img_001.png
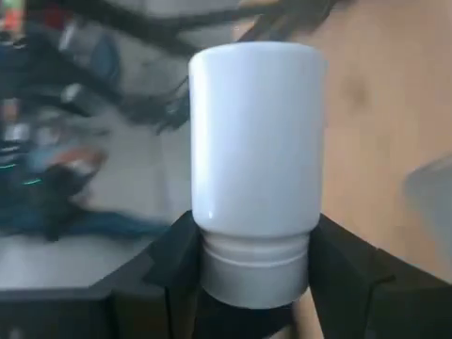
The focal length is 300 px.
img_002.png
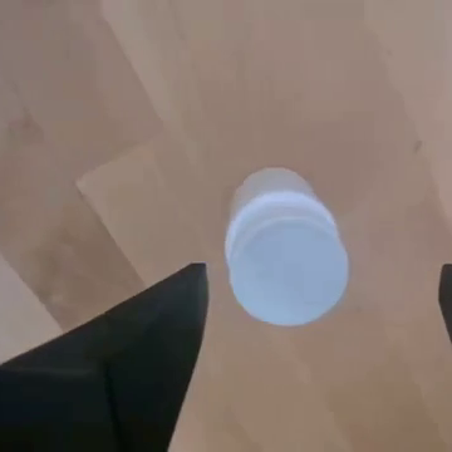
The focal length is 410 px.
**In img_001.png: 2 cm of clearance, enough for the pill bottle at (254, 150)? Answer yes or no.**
no

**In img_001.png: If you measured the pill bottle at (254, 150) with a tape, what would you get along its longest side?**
roughly 6.7 cm

